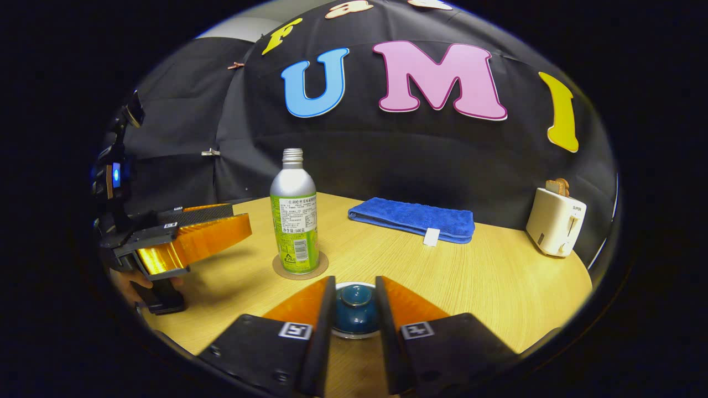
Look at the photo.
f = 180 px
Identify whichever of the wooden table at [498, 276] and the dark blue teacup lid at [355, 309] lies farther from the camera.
wooden table
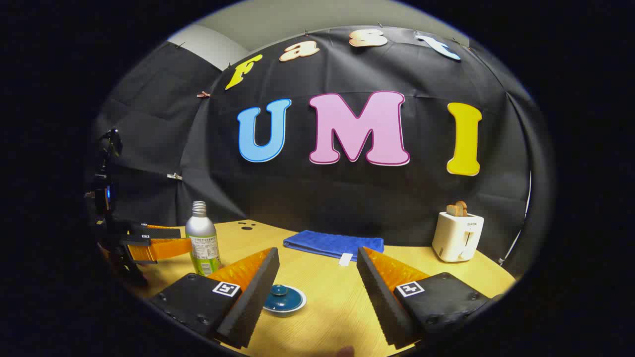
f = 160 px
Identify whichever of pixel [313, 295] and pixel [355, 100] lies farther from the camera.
pixel [355, 100]
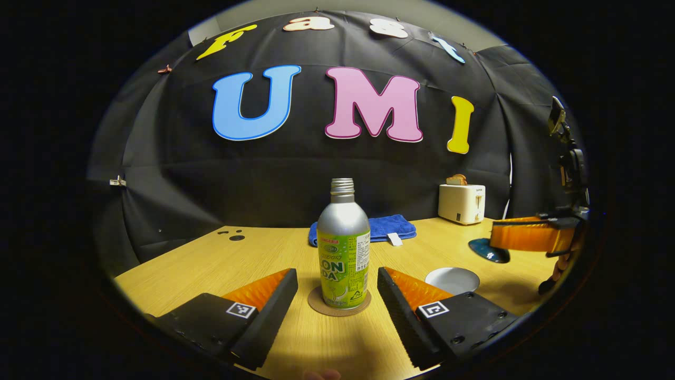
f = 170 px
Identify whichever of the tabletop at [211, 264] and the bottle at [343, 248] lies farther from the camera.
tabletop
